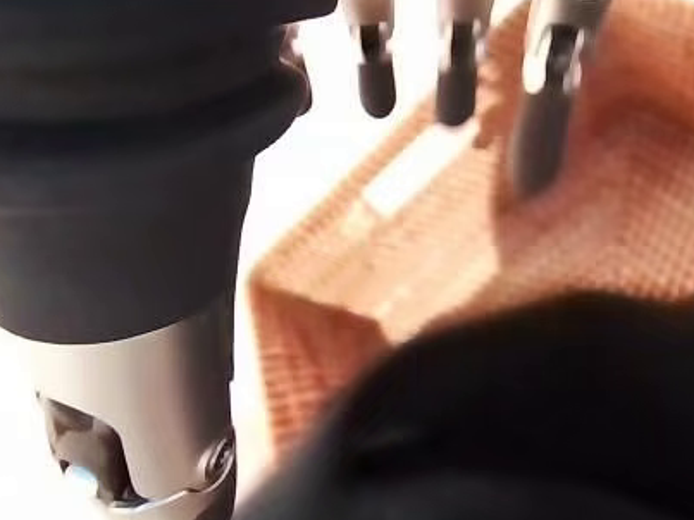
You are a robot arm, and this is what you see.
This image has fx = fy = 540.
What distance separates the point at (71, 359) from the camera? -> Estimated at 78 millimeters.
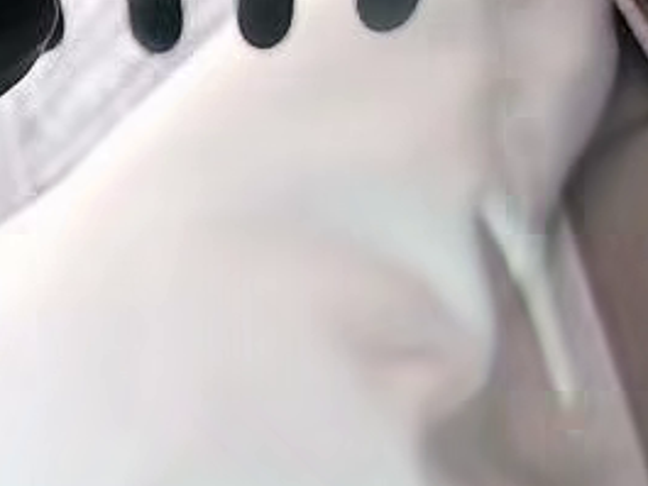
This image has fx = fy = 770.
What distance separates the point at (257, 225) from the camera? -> Estimated at 320 millimeters.
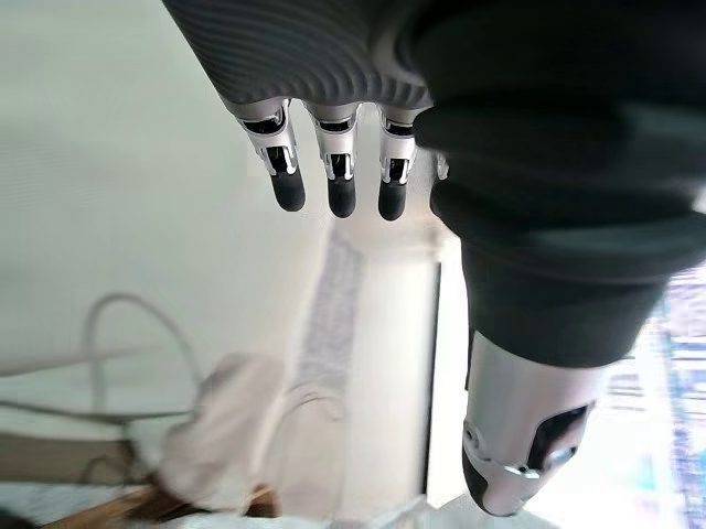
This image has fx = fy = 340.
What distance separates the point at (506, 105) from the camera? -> Estimated at 50 millimeters.
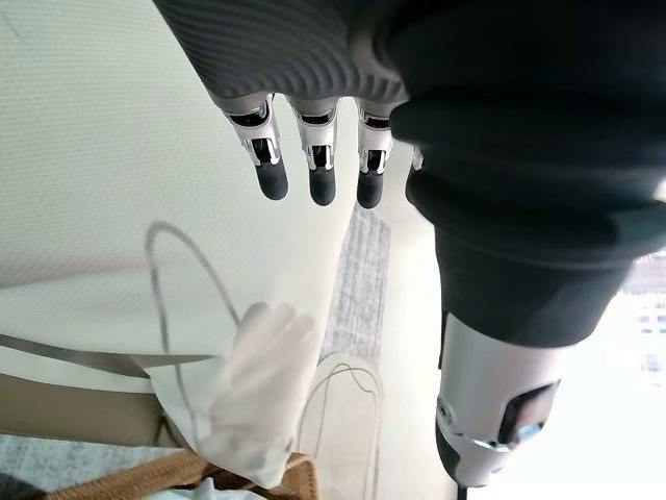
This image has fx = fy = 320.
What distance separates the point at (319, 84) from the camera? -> Estimated at 76 millimeters.
